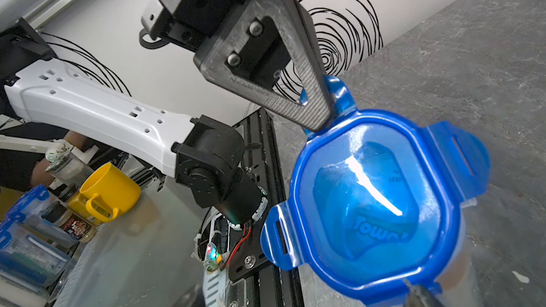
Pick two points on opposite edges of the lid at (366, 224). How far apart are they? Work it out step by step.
Physical size ~ 7.6 cm
Edge pixels: (338, 291), (410, 122)
Size in pixels = sqrt((410 - 338)**2 + (291 - 122)**2) = 184 px
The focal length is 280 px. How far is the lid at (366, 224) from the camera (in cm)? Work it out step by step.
Distance from the camera = focal length * physical size / size in pixels = 280 * 7.6 / 184 = 11.6 cm
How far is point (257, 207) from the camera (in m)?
0.409
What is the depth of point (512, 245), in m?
0.241
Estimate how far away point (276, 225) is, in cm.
14.9
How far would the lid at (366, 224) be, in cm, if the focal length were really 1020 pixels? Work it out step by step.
Distance from the camera = focal length * physical size / size in pixels = 1020 * 7.6 / 184 = 42.1 cm
